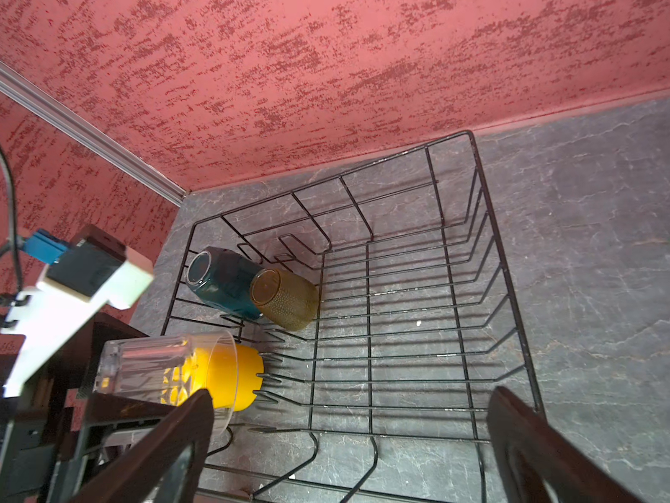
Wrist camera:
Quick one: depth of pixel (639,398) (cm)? 24.6 cm.
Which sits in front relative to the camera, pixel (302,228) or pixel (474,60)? Pixel (474,60).
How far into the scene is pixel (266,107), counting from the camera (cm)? 50.2 cm.
